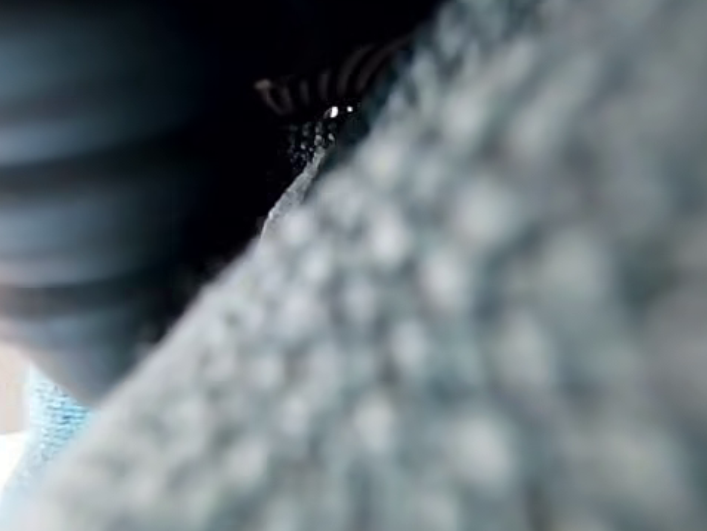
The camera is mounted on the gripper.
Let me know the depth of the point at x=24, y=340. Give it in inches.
3.0
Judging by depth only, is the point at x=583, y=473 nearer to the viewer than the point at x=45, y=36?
Yes
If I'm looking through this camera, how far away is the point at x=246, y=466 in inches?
1.9
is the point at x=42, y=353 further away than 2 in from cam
Yes
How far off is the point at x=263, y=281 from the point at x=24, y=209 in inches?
1.6
